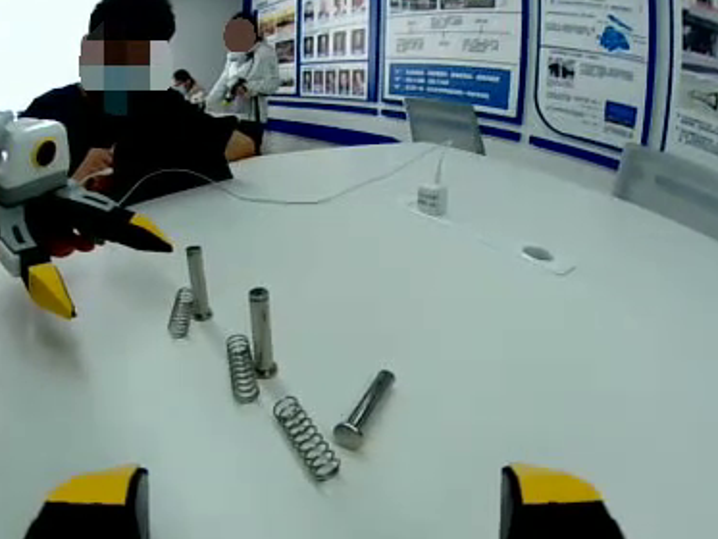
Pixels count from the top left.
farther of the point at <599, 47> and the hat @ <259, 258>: no hat visible
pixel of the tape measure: not in the image
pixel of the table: <260, 226>
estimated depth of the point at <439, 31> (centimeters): 228
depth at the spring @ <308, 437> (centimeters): 20
